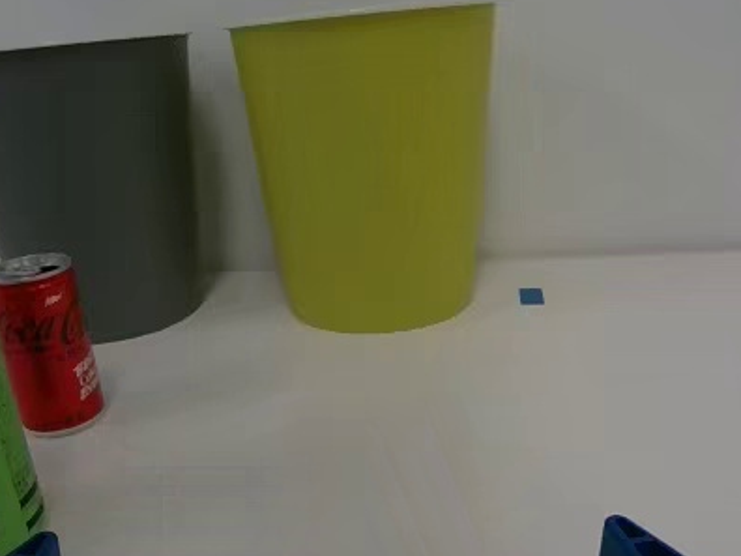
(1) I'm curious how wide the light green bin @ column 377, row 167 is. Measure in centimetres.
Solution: I'd put it at 17.1 cm.
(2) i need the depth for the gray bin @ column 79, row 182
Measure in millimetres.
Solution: It's about 538 mm away.
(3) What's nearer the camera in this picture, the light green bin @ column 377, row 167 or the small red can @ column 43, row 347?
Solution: The small red can is closer.
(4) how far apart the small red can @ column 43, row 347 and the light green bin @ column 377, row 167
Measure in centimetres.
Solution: 24.7 cm
